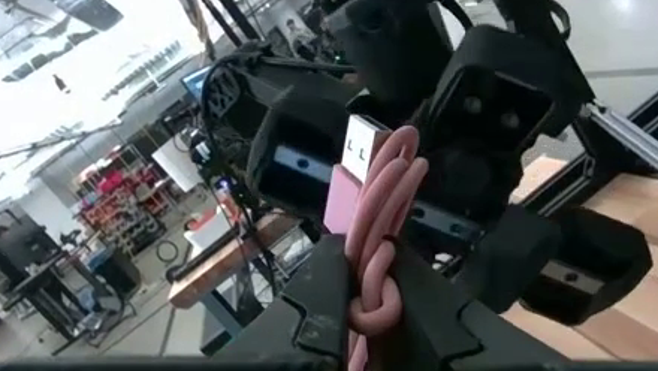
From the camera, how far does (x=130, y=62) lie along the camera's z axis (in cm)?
508.4

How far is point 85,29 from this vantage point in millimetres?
4911

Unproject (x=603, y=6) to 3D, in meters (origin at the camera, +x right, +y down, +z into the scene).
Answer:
(2.113, -1.377, 3.705)

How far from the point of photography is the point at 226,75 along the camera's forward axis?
0.482m

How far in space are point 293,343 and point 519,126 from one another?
18.6 centimetres

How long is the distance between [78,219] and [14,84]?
5.035 ft

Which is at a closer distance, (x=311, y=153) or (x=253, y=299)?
(x=311, y=153)

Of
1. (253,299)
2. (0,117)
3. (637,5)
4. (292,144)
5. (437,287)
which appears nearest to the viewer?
(437,287)

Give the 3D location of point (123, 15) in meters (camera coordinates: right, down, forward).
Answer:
(-2.155, -1.775, 4.997)

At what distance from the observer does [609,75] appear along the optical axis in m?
2.878

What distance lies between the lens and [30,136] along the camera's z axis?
5050 mm

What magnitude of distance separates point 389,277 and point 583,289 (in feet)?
0.622

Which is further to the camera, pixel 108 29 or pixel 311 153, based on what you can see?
pixel 108 29

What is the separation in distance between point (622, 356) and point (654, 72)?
2709 millimetres

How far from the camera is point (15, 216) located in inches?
202.15

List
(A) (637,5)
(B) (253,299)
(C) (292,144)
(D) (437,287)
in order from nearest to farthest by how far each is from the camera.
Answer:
(D) (437,287) < (C) (292,144) < (B) (253,299) < (A) (637,5)

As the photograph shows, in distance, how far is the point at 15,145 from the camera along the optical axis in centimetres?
505.7

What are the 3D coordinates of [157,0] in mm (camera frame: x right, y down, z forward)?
(-1802, -1940, 5025)

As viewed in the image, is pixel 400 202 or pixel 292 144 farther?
pixel 292 144

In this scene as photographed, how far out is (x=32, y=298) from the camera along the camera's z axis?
5.048m

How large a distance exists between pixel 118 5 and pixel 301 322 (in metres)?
5.676

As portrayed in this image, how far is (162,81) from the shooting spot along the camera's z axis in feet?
17.001

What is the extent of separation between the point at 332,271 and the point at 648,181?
683 millimetres
